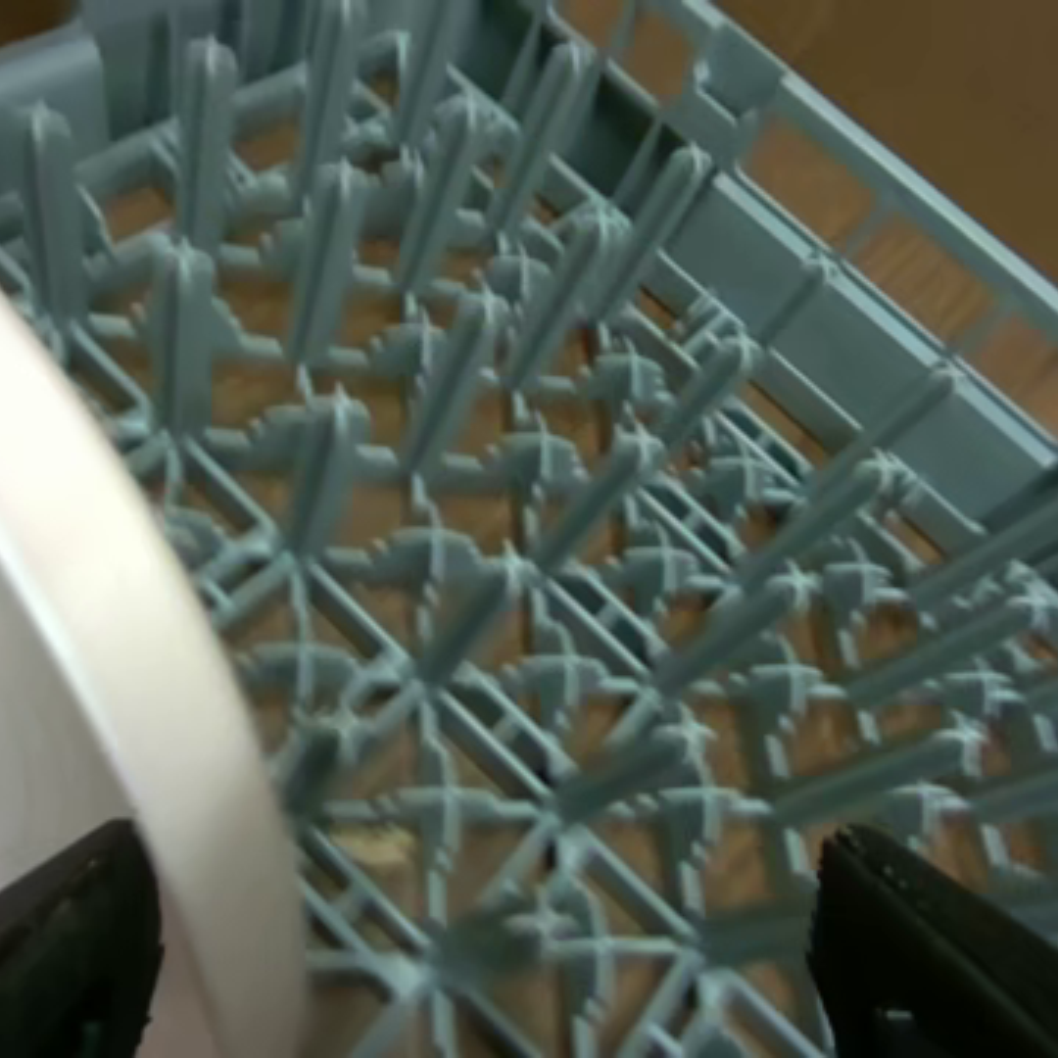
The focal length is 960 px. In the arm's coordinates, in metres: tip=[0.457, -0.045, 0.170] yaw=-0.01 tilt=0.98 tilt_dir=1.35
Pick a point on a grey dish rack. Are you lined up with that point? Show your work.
Grey dish rack: pixel (730, 530)
Spot straight below the gripper: (285, 984)
Gap right in the picture ≈ 0.138 m
Gap up in the picture ≈ 0.146 m
Picture right, in the arm's axes = (cos(yaw), sin(yaw)) = (cos(-0.01), sin(-0.01)) = (1.000, -0.010)
Picture up, in the arm's axes = (-sin(yaw), cos(yaw)) = (0.010, 1.000)
Move = gap right × picture right + gap up × picture up = 0.138 × (1.000, -0.010) + 0.146 × (0.010, 1.000) = (0.139, 0.145) m
Goal = tip + move = (0.457, -0.045) + (0.139, 0.145) = (0.596, 0.100) m
Length of the move = √(0.139² + 0.145²) = 0.201 m
Lined up (within 0.02 m)? 0.201 ≥ 0.02, so no
